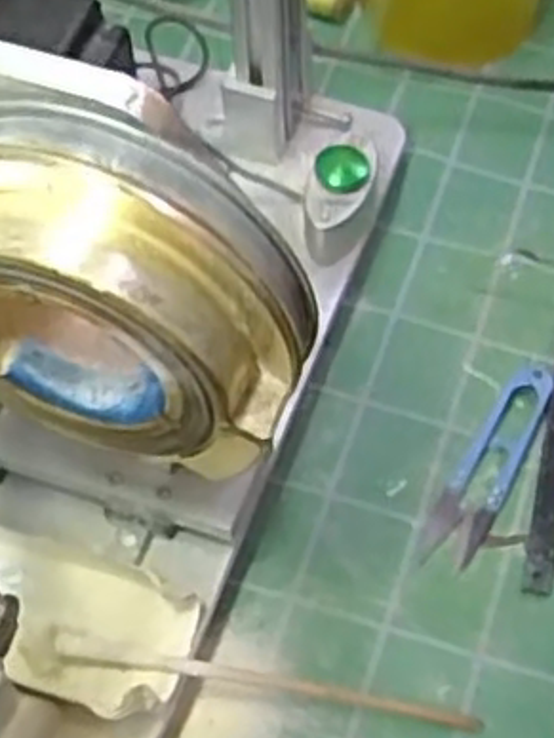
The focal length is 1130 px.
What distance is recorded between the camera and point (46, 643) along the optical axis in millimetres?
394

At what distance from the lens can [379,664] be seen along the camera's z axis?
425 millimetres

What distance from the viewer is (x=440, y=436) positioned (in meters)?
0.477

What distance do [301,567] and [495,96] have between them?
0.895 feet

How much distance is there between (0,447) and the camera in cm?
43.9

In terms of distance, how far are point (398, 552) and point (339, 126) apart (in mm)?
212

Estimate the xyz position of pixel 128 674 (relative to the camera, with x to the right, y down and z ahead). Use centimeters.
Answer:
(-5.3, 11.0, 40.1)

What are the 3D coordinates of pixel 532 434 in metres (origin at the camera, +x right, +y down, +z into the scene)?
(0.109, 0.028, 0.473)

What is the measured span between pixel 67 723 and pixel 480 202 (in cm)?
31.0

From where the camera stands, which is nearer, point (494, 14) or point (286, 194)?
point (286, 194)

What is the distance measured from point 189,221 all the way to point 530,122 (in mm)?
329

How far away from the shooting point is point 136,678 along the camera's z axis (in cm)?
40.1

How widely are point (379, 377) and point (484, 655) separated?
132mm

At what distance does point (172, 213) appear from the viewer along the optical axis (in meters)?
0.291

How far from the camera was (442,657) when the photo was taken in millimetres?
426

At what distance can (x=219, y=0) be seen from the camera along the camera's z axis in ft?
2.075

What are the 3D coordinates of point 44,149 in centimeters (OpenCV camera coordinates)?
(-5.8, -5.5, 29.4)

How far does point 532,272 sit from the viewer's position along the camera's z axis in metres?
0.520

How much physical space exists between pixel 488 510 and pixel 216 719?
0.139 metres
